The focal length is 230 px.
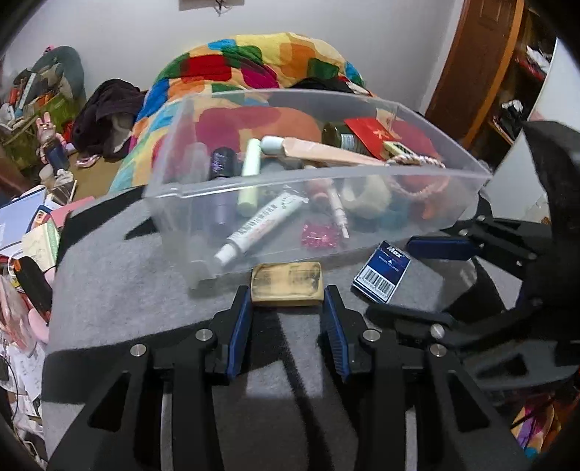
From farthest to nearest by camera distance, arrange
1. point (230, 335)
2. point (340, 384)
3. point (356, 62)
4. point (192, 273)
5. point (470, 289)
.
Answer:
point (356, 62), point (470, 289), point (192, 273), point (340, 384), point (230, 335)

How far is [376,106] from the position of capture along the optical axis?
9.15 inches

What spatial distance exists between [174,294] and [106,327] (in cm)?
5.6

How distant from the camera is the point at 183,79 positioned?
1.639 feet

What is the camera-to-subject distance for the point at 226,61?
54.1 cm

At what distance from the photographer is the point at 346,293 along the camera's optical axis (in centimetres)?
14.1

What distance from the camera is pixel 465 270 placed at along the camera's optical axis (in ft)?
0.530

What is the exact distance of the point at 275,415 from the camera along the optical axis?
90 mm

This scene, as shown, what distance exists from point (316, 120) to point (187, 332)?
23.4 centimetres

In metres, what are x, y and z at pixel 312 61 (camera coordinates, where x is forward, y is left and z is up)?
(0.643, -0.082, 0.632)

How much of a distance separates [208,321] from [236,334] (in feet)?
0.161

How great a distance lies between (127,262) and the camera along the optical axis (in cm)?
13.1

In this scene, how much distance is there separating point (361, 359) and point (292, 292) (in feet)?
0.193

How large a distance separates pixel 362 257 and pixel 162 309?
141mm

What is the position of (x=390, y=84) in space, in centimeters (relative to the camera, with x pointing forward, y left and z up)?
(164.0, -95.1, 143.0)

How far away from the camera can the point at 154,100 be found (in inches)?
19.28

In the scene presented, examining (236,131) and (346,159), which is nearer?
(346,159)

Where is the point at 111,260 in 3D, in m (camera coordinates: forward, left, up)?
(0.131, 0.134, -0.019)

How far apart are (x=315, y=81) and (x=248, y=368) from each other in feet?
2.494

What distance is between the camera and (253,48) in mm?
576

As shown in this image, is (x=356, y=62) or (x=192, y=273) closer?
(x=192, y=273)

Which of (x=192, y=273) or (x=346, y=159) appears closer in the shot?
(x=192, y=273)

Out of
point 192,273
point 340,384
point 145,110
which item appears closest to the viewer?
point 340,384
